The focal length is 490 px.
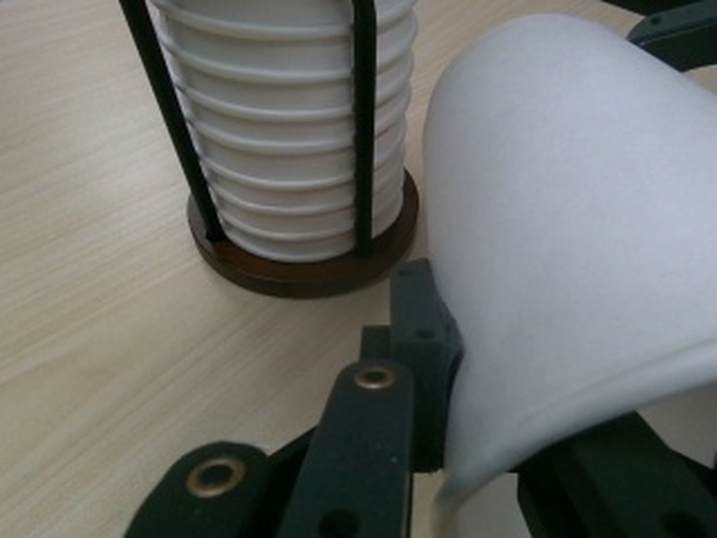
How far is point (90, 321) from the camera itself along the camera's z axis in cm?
20.2

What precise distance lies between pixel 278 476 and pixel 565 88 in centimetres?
8.2

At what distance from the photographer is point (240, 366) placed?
18.9 centimetres

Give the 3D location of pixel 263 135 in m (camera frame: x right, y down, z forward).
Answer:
(-0.031, -0.044, 0.162)

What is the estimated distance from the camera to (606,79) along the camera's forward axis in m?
0.09

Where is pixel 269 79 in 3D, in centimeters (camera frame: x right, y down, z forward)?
(-2.6, -5.6, 14.5)

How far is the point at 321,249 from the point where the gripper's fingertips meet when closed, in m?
0.10

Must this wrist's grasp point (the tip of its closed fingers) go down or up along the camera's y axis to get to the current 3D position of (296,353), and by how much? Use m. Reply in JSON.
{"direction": "down", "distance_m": 0.025}

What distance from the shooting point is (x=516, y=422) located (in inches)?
2.50

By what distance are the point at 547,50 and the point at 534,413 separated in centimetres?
8.1

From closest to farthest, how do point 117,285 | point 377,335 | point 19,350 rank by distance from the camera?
point 377,335, point 19,350, point 117,285

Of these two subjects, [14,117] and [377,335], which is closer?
[377,335]

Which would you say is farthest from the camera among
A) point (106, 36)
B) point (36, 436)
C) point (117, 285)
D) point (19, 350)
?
point (106, 36)

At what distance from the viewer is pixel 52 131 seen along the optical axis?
287mm

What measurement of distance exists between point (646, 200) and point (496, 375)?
0.03 m

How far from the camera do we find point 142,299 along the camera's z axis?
0.21 metres

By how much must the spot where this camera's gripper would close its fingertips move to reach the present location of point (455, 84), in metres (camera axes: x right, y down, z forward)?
(0.009, -0.060, 0.023)

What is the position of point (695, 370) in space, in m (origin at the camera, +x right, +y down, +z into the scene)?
(0.037, 0.011, 0.051)

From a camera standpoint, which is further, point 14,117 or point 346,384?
point 14,117

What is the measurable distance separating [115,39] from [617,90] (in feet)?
1.26

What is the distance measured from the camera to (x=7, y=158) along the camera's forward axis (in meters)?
0.27

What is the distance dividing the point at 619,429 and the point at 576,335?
0.041ft

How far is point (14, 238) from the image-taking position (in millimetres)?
232

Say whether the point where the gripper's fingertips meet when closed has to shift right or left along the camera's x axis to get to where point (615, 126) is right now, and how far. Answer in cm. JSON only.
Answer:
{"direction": "right", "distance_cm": 2.4}

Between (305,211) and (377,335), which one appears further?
(305,211)

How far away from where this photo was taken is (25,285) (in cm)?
21.4

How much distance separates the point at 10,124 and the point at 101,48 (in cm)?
10.0
